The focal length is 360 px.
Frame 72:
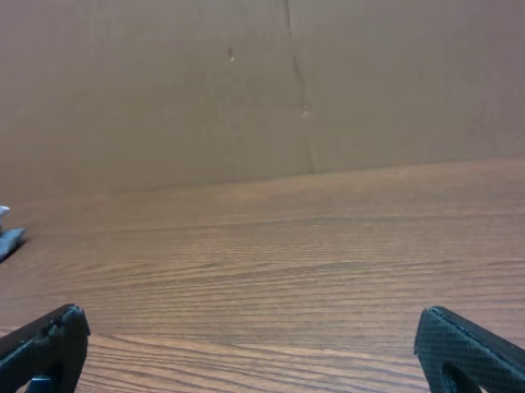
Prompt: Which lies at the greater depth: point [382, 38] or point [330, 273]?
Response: point [382, 38]

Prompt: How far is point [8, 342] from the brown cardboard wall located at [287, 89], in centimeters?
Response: around 55.4 cm

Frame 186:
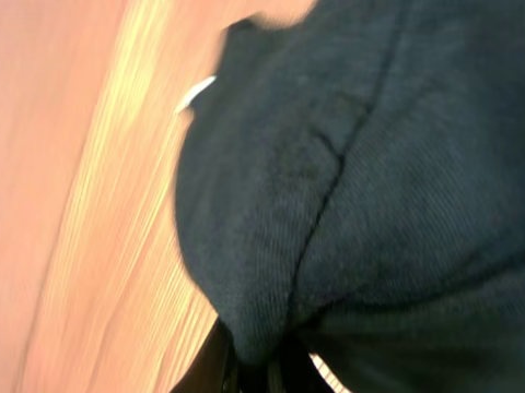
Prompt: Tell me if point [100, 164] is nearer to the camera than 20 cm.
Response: no

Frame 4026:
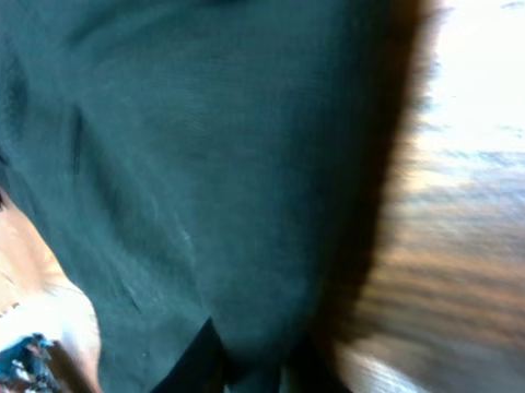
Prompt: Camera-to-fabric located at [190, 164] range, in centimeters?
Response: around 8.9 cm

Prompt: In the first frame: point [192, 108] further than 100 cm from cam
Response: no

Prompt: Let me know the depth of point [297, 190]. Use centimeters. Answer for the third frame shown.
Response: around 7.2 cm

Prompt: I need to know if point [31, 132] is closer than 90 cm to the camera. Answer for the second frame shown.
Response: yes

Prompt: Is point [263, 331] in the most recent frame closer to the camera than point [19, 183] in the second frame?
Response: yes

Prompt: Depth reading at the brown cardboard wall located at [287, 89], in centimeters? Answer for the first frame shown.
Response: around 57.5 cm

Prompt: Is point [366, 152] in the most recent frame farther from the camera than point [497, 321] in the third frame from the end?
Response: no

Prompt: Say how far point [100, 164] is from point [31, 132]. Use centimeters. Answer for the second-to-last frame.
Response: around 8.4 cm

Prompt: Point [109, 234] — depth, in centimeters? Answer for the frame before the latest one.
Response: around 45.7 cm

